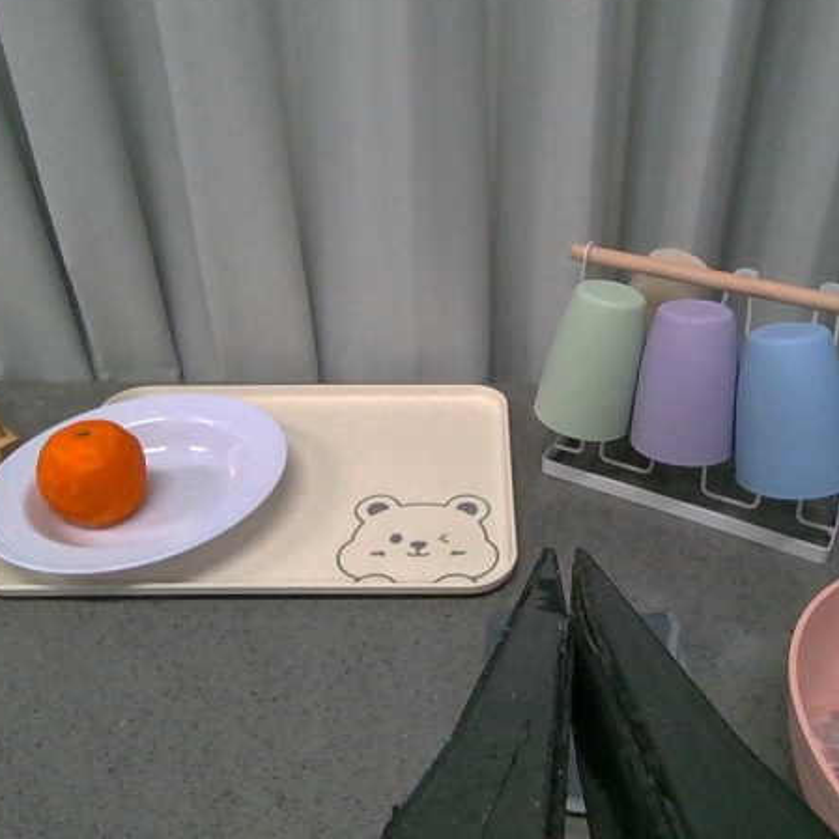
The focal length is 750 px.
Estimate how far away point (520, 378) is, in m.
0.77
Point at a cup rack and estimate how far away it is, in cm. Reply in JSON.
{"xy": [800, 529], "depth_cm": 55.6}
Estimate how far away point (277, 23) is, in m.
0.60
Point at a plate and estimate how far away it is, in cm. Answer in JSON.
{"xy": [213, 447], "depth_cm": 64.7}
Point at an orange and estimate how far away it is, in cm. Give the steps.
Location: (90, 464)
Edge pixels: (91, 419), (91, 526)
Apparent size = 526 - 419 = 107 px
Physical size ~ 7.9 cm
Depth = focal length * physical size / apparent size = 750 * 7.9 / 107 = 55.4 cm
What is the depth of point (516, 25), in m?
0.62
